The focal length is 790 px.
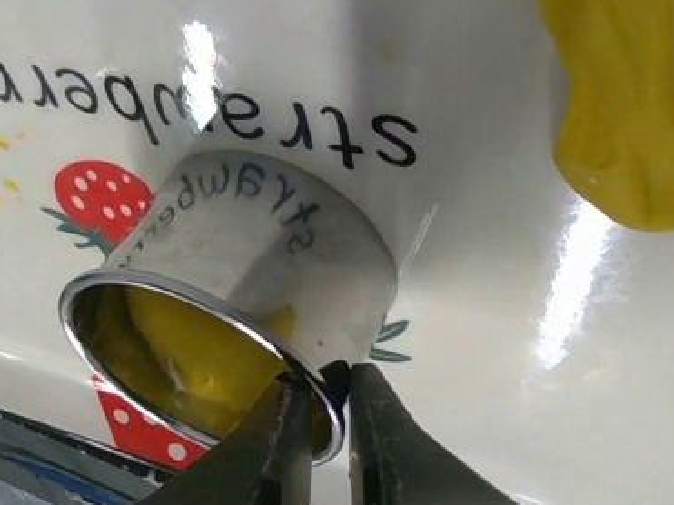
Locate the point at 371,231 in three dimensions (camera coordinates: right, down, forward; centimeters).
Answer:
(0.7, -0.4, 15.2)

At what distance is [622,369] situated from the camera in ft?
0.509

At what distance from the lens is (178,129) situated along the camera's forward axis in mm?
154

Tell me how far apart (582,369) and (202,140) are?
8.9 centimetres

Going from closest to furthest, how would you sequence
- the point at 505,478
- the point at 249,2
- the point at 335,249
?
the point at 249,2, the point at 335,249, the point at 505,478

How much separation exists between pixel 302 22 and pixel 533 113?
0.038 m

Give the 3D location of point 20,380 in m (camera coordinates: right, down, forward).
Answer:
(-0.128, 0.052, 0.315)

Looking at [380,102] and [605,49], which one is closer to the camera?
[605,49]

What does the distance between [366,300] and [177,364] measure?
46 mm

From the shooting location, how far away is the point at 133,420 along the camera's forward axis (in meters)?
0.291

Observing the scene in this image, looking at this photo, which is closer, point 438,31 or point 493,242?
point 438,31

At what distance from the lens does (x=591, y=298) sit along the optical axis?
0.469 feet

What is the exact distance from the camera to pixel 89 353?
15.9 centimetres

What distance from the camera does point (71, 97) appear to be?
160 mm

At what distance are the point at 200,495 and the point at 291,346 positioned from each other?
5.1cm

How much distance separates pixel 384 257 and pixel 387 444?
2.40 inches

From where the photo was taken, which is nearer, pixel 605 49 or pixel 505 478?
pixel 605 49

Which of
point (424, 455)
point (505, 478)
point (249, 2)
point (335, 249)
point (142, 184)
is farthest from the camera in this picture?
point (505, 478)

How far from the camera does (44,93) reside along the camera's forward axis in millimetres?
163

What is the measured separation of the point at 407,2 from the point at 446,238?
4.9cm

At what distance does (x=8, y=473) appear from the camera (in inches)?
17.75

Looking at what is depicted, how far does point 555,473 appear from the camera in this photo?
0.648 feet

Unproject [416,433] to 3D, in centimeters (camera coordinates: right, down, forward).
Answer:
(1.1, 2.4, 10.4)
